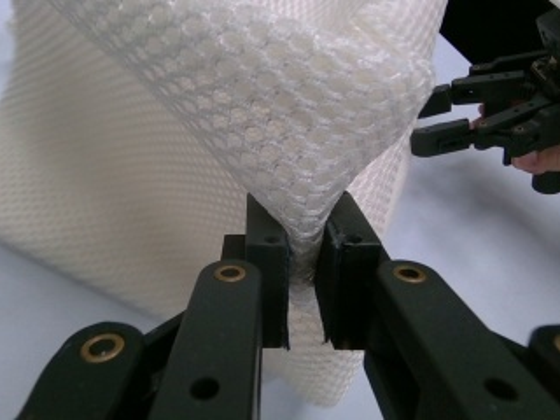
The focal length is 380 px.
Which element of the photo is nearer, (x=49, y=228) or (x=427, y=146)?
(x=49, y=228)

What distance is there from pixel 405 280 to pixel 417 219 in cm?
25.2

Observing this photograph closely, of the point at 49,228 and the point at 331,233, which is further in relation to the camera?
the point at 49,228

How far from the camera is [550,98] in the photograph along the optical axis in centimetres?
27.2

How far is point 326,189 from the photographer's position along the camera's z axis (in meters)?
0.093

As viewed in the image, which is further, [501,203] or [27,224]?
[501,203]

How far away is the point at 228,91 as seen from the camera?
9.0cm

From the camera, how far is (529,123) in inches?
10.43

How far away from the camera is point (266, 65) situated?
0.086m

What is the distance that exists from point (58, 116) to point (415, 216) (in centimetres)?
26.2

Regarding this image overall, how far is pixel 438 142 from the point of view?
0.283m

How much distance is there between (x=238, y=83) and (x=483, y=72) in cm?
29.8

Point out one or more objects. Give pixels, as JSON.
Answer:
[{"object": "white mesh bag", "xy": [254, 112]}]

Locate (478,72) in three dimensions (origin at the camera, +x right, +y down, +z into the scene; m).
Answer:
(0.161, -0.112, 0.317)

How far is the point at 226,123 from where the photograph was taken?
0.305 ft

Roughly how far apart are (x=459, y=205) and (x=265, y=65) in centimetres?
30.7

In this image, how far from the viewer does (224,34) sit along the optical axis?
8.4cm

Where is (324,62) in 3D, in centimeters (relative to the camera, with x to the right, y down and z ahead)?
(1.0, -3.3, 8.5)
